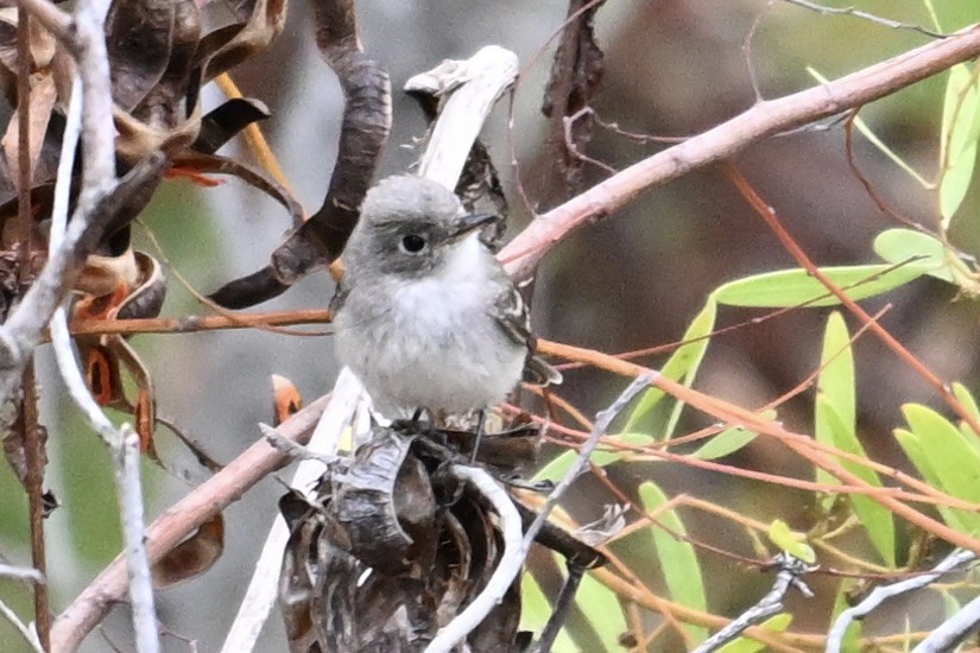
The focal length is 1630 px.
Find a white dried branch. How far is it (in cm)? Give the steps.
Position in the image: (461, 107)
Edge pixels: (429, 178), (490, 45)
Span in pixels = √((490 - 429)² + (178 - 45)²) = 146 px
Actual span ≈ 4.7 cm
Distance from the camera = focal length × actual span / span in pixels = 1630 × 4.7 / 146 = 52.5 cm
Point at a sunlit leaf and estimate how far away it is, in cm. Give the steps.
Position in the image: (813, 287)
Edge pixels: (713, 295), (927, 271)
Span in pixels = √((927 - 713)² + (295 - 271)²) = 215 px
Actual span ≈ 7.3 cm
Distance from the camera = focal length × actual span / span in pixels = 1630 × 7.3 / 215 = 55.3 cm
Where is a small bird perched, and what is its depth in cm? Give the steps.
Position in the image: (430, 305)
Edge pixels: (378, 184), (473, 410)
Span in pixels = √((473 - 378)² + (410 - 184)²) = 245 px
Actual span ≈ 7.5 cm
Distance from the camera = focal length × actual span / span in pixels = 1630 × 7.5 / 245 = 49.9 cm
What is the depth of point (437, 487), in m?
0.39
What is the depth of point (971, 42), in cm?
47.9
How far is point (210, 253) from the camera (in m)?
0.68
